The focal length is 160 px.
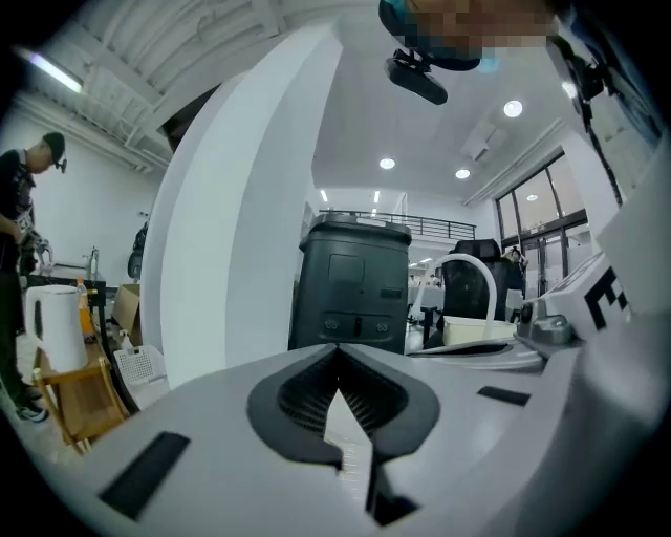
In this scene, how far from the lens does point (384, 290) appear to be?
689 millimetres

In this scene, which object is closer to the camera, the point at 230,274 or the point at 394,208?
the point at 230,274

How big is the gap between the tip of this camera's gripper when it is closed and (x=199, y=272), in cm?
23.8

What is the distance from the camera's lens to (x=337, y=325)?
0.65 m

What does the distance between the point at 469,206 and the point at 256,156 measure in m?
8.40

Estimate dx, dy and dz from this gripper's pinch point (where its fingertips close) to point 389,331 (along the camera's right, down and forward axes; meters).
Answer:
(0.236, 0.241, 0.569)

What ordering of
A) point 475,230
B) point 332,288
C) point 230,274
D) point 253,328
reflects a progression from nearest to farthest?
point 230,274 < point 253,328 < point 332,288 < point 475,230

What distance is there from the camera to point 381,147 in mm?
4531

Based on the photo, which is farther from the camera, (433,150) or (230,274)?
(433,150)

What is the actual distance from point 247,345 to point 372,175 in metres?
6.84

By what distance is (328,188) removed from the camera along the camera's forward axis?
21.579 feet

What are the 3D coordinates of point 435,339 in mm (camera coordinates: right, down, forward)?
(555, 399, 758)

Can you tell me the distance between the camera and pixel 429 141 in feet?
12.57

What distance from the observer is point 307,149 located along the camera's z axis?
1.273 ft

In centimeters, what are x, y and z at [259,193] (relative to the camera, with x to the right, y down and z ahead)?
(-12.8, -12.4, 23.4)

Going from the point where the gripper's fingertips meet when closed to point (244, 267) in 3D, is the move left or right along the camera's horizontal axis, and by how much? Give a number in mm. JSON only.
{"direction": "left", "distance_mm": 150}

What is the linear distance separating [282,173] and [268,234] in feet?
0.44

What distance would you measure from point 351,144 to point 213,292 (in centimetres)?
622.1

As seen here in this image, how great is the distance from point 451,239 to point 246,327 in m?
7.12

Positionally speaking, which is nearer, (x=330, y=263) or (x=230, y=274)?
(x=230, y=274)

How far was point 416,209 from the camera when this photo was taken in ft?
19.14

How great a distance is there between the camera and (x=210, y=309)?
18.9 centimetres

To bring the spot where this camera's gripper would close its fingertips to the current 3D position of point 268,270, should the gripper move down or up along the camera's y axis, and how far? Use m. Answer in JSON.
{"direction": "up", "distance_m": 0.049}

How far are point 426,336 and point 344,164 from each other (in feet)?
20.84

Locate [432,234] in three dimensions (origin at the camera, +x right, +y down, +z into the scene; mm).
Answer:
(3797, -1332, 5638)

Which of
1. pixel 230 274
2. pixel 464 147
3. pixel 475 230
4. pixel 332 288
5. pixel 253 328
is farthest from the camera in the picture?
pixel 475 230

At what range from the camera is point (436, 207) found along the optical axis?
5.72m
